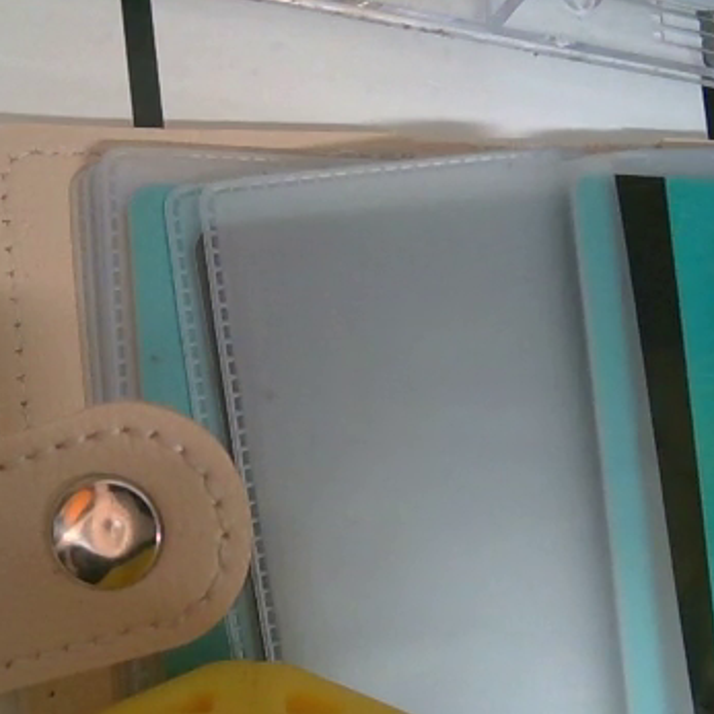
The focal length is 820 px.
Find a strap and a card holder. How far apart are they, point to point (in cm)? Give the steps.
Strap: at (48, 566), depth ≈ 7.0 cm
Card holder: at (27, 299), depth ≈ 9.6 cm
Difference across the image ≈ 2.8 cm
Depth difference = 9.6 − 7.0 = 2.6 cm
Distance = √(difference across the image² + depth difference²) = √(2.8² + 2.6²) = 3.8 cm
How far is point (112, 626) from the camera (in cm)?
7.0
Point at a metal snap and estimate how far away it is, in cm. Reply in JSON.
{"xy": [103, 529], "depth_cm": 7.0}
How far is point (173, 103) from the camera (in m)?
0.10
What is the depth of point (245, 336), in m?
0.10
